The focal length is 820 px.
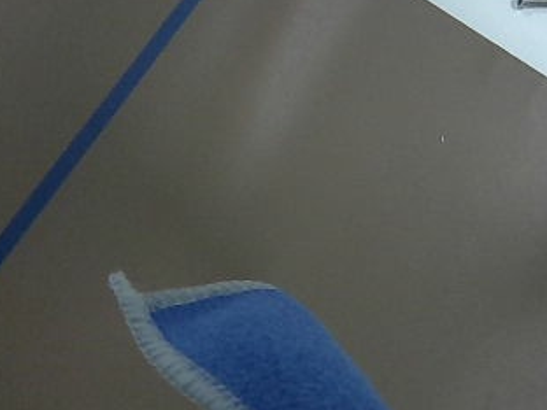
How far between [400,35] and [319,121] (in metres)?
0.095

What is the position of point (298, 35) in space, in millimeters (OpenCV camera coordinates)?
(17, -114, 546)

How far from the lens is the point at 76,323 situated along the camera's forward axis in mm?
461

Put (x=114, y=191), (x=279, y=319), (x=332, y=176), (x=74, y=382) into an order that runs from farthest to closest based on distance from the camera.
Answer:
1. (x=332, y=176)
2. (x=114, y=191)
3. (x=74, y=382)
4. (x=279, y=319)

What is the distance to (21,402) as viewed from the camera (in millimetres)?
443

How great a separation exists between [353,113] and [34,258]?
0.216 m

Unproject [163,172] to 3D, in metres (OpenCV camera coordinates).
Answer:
(-0.065, -0.020, 0.497)

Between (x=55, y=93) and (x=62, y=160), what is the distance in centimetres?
4.2

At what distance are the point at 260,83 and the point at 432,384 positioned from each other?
0.218 m

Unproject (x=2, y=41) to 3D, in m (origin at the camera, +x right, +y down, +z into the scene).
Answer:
(-0.161, -0.098, 0.499)

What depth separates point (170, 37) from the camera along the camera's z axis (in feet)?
1.723

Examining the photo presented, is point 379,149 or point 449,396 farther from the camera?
point 379,149

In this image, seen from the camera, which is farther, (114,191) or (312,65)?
(312,65)

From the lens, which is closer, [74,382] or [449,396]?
[74,382]

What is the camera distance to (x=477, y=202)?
21.22 inches

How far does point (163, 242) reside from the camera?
485 millimetres

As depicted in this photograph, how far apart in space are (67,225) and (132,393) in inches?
3.95

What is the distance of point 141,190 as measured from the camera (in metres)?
0.491

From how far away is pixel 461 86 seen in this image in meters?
0.564

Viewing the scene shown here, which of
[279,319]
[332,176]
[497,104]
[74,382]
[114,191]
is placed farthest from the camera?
[497,104]

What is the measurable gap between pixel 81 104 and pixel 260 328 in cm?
32.6

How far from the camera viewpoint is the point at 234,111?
20.44 inches

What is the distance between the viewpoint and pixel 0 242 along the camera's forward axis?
1.524 ft
